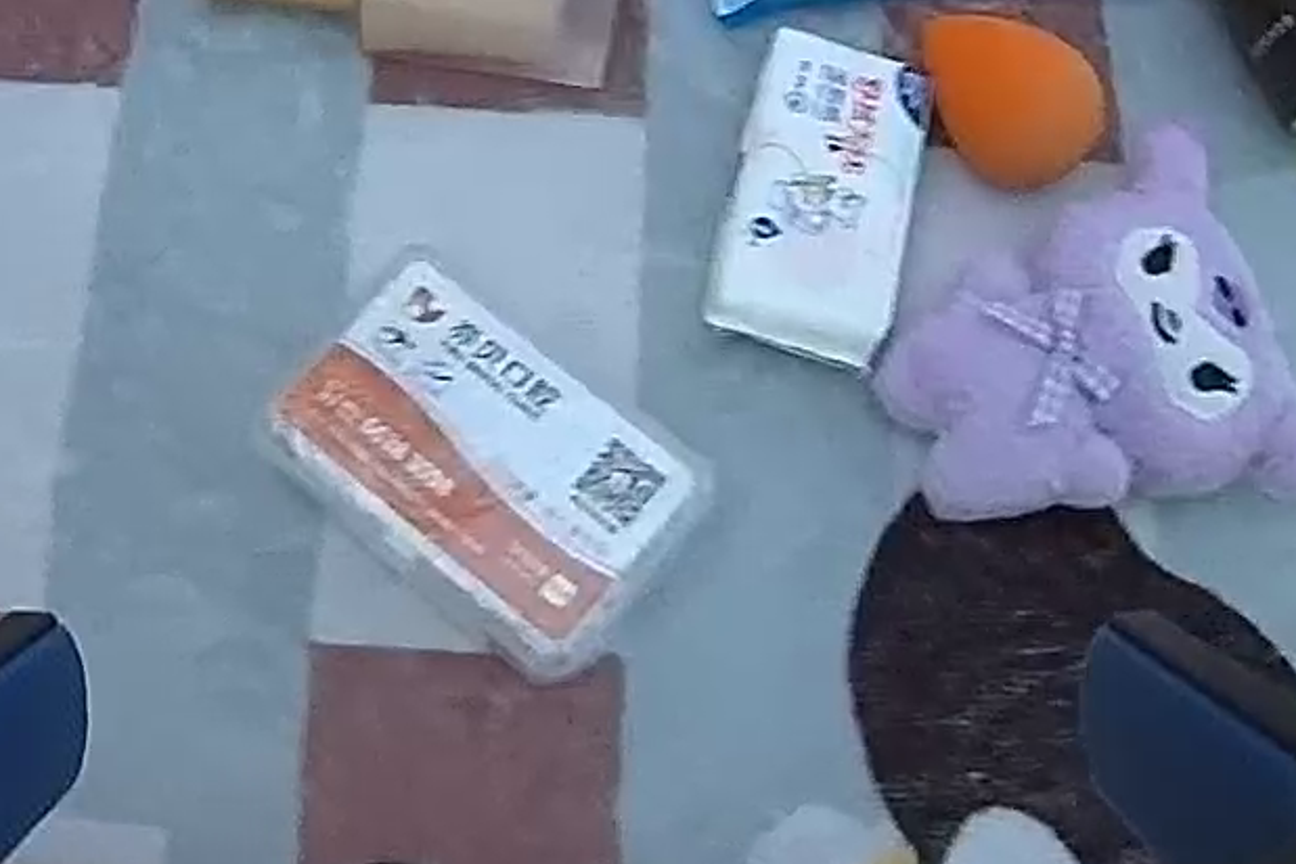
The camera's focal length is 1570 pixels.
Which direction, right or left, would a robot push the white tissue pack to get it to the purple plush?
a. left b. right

b.

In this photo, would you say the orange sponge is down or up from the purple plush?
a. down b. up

b.

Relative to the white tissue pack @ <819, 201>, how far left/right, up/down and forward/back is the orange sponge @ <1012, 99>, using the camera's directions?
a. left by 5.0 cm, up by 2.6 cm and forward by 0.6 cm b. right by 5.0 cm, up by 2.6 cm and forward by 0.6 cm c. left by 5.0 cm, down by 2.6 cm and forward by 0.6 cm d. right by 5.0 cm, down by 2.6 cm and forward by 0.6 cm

b.

